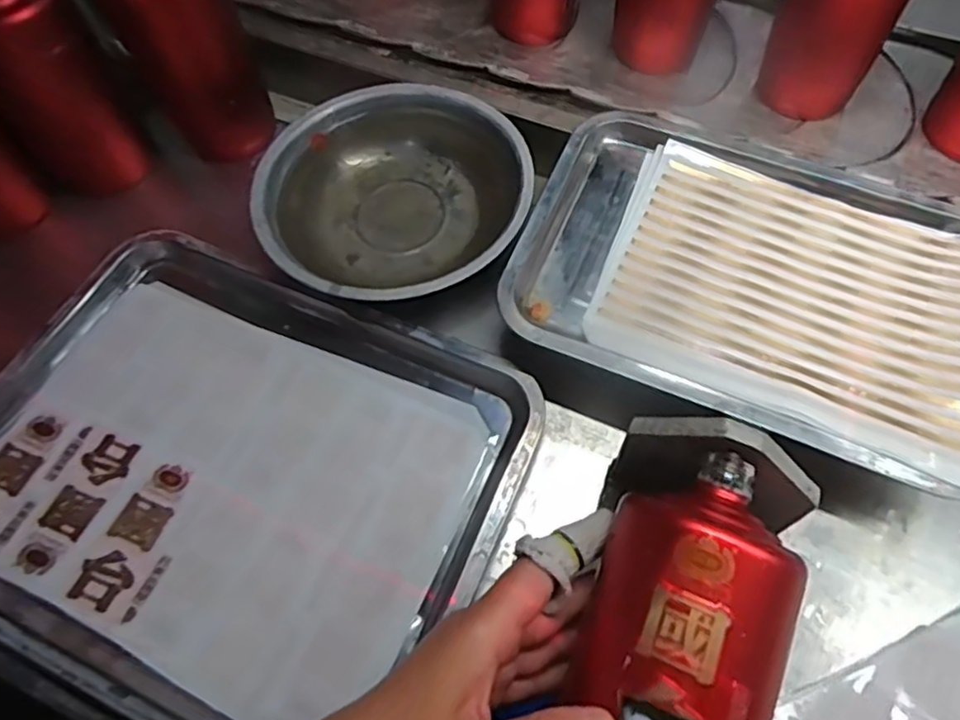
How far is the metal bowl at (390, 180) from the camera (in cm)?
49.8
